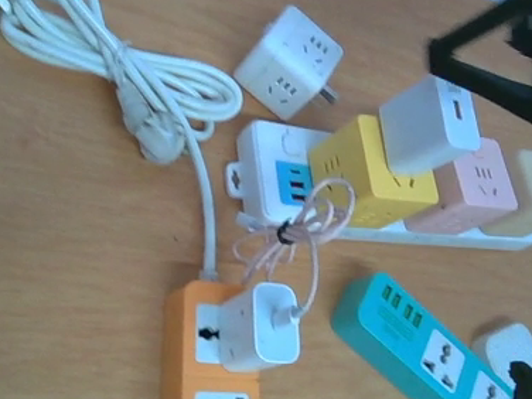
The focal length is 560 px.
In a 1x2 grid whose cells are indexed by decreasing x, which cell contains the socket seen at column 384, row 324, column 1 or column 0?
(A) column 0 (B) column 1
A
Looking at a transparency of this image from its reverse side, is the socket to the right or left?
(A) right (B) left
B
